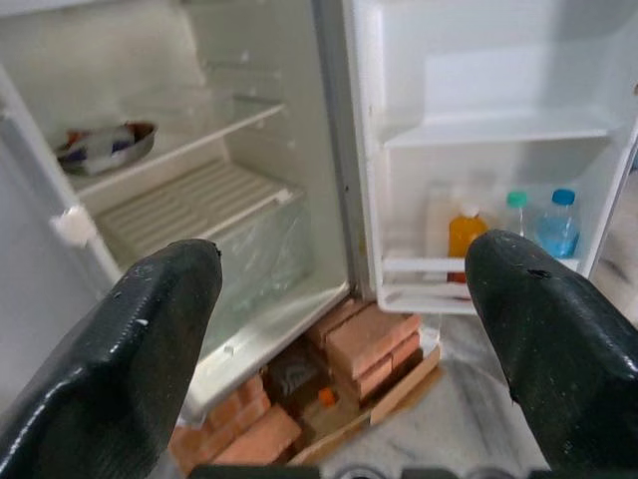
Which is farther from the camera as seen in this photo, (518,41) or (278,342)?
(278,342)

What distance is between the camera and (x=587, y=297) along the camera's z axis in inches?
2.58

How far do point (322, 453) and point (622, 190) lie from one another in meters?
0.705

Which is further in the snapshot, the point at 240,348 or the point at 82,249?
the point at 240,348

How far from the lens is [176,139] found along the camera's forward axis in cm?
63.1

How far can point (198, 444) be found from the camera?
772 mm

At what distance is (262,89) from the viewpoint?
2.375ft

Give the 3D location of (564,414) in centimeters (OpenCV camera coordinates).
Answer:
(4.1, 2.9, 6.7)

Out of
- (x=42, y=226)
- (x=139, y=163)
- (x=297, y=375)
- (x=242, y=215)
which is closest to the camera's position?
(x=42, y=226)

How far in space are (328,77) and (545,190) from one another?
1.224 ft

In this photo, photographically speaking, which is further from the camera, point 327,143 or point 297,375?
point 297,375

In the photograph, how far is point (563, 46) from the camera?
0.517 metres

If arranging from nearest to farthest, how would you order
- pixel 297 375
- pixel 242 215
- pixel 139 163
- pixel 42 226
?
pixel 42 226
pixel 139 163
pixel 242 215
pixel 297 375

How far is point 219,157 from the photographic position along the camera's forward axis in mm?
932

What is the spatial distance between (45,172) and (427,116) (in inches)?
19.08

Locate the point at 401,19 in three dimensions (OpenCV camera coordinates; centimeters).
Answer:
(10.6, -28.8, 53.4)

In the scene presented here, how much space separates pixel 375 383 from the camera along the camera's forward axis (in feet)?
2.857

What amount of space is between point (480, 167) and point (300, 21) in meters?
0.350

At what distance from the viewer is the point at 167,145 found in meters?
0.624

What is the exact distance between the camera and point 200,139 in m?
0.627

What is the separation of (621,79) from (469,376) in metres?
0.687

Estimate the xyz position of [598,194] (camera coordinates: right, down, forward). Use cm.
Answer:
(39.5, -6.3, 57.6)

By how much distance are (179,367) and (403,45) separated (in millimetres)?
573
